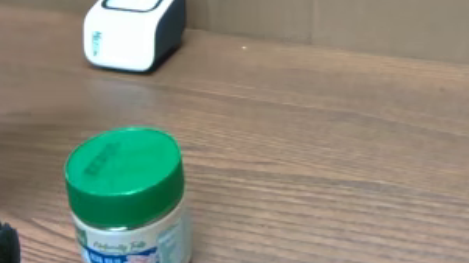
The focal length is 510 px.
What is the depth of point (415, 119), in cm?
49.4
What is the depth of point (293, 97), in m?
0.532
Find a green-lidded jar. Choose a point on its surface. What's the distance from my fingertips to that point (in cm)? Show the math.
Where the fingertips would meet: at (274, 245), depth: about 9.5 cm
Green-lidded jar: at (126, 189), depth: about 26.9 cm
Ahead = object depth - fingertip depth = 26.9 - 9.5 = 17.4 cm
Right of the fingertips: about -7.9 cm
Down from the fingertips: about 3.4 cm
Total distance = sqrt(ahead^2 + right^2 + down^2) = sqrt(17.4^2 + (-7.9)^2 + 3.4^2) = 19.4 cm
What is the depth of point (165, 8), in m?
0.578
